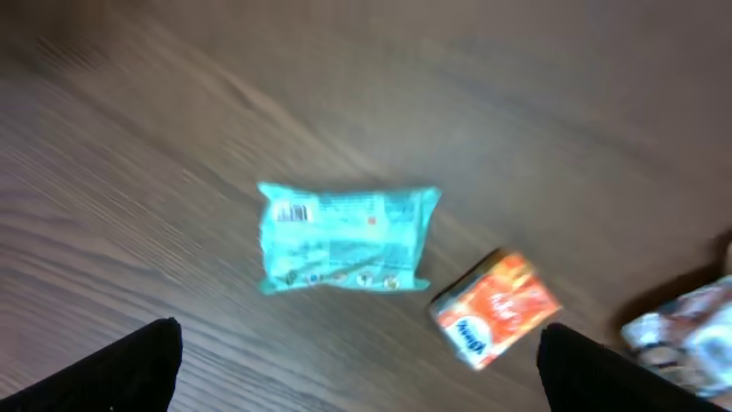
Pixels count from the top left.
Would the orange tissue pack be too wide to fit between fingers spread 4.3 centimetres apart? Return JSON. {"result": true}
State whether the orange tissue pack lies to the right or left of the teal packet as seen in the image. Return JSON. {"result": "right"}
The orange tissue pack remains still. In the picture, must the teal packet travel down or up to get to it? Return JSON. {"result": "down"}
